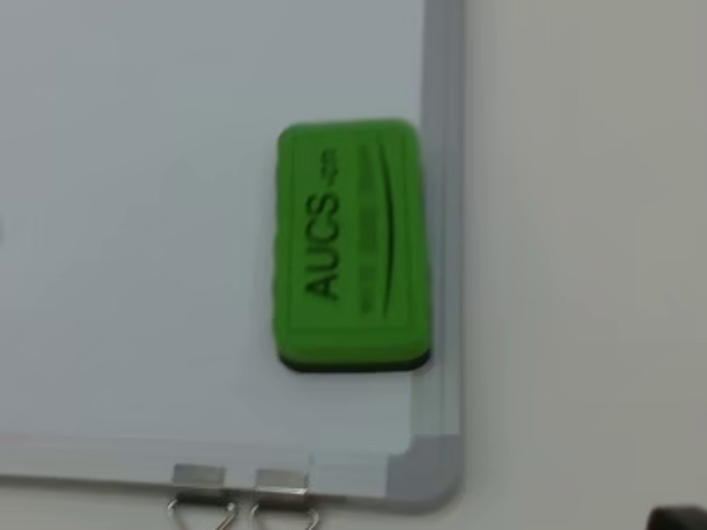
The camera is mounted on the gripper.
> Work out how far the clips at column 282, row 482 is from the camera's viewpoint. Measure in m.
0.398 meters.
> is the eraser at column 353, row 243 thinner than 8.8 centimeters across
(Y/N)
Y
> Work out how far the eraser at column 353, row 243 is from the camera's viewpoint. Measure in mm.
It's roughly 433 millimeters from the lens.
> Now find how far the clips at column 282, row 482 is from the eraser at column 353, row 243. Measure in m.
That's roughly 0.099 meters.
